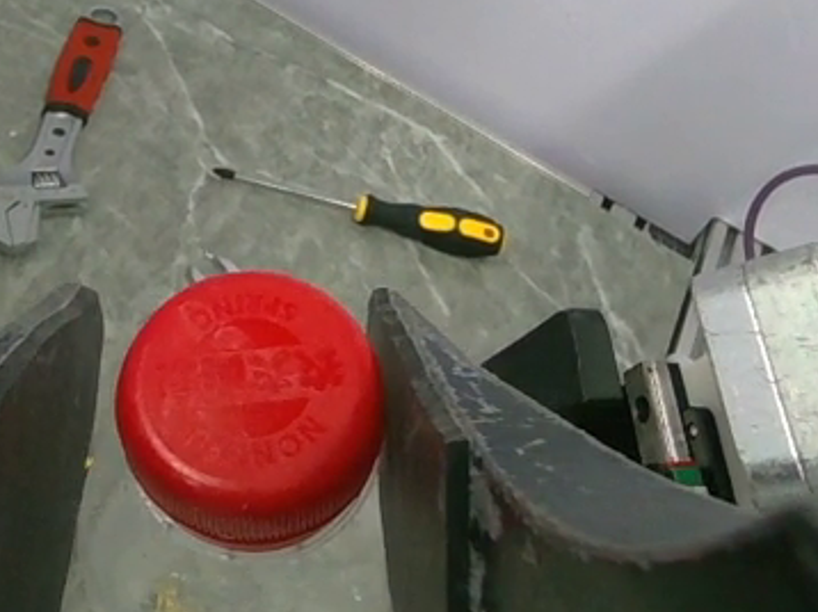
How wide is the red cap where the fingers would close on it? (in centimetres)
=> 3.0 centimeters
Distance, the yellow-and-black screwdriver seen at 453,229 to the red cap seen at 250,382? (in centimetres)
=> 55.5 centimeters
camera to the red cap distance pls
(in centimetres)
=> 11.1 centimeters
